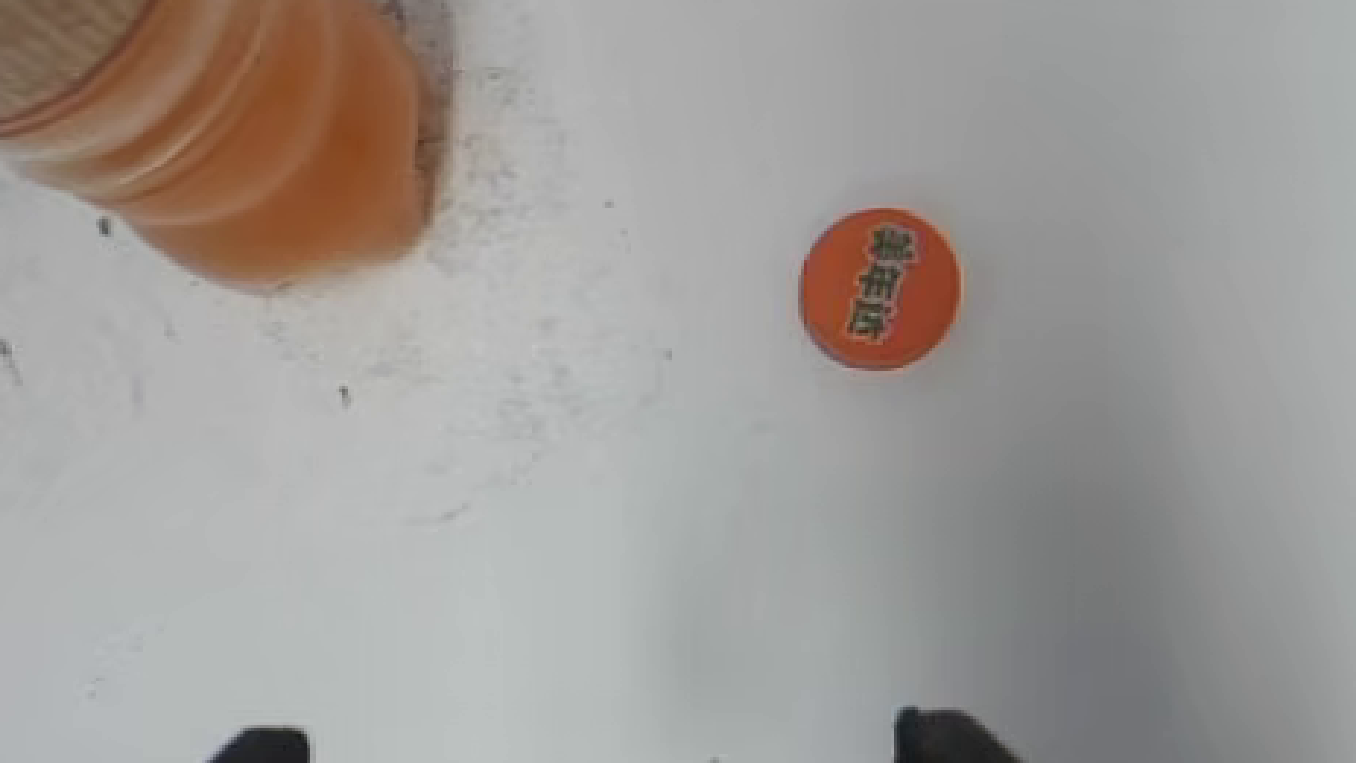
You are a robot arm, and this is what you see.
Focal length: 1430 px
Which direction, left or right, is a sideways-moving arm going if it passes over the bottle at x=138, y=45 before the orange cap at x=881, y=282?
right
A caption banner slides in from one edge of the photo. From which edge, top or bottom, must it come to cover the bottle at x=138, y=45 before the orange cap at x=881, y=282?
top
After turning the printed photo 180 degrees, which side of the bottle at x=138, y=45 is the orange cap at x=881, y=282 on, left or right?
left
